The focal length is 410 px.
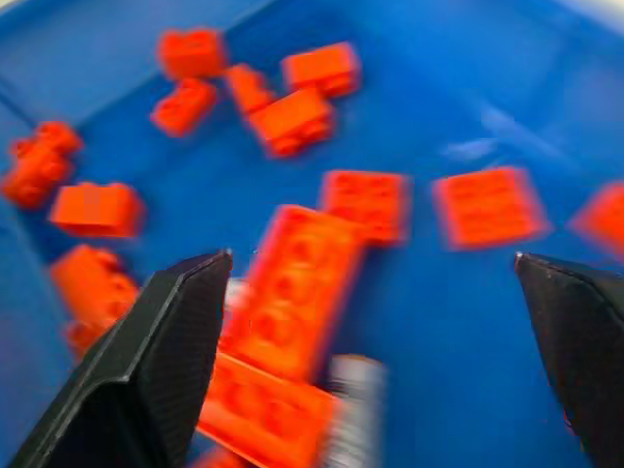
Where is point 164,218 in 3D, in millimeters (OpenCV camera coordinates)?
(-69, -7, 189)

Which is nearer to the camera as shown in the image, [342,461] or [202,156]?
[342,461]

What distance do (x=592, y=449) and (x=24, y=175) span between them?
0.235m

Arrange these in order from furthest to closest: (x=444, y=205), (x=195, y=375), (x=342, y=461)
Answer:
1. (x=444, y=205)
2. (x=342, y=461)
3. (x=195, y=375)

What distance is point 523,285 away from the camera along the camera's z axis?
0.322 ft

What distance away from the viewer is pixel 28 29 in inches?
7.90

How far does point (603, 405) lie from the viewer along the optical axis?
0.069m

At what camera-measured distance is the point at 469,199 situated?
0.167m

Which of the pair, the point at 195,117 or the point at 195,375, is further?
the point at 195,117

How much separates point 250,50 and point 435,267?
0.509 feet

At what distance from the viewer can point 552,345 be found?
85mm

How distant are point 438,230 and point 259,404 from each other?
95 mm

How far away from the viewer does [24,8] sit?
0.636 ft

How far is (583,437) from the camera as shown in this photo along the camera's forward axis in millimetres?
74

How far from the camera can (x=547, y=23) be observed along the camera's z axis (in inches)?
6.04

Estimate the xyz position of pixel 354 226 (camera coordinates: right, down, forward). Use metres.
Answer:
(0.016, -0.003, 0.155)

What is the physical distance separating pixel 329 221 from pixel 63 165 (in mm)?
144

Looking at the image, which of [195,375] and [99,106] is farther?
[99,106]

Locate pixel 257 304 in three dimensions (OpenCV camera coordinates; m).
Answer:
(-0.019, 0.025, 0.143)

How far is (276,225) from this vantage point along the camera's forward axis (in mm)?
157

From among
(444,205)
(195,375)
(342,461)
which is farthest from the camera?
(444,205)

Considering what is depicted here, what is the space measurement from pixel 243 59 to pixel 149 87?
54 millimetres
